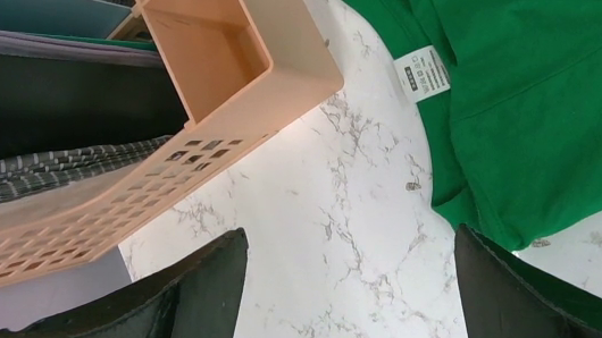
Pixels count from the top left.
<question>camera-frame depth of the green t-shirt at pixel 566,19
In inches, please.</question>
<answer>9.4 inches</answer>
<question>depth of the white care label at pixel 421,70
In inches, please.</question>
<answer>11.1 inches</answer>
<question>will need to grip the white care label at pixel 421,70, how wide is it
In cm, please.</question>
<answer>2.8 centimetres</answer>
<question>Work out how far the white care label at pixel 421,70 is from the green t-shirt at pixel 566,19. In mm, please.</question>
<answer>86 millimetres</answer>
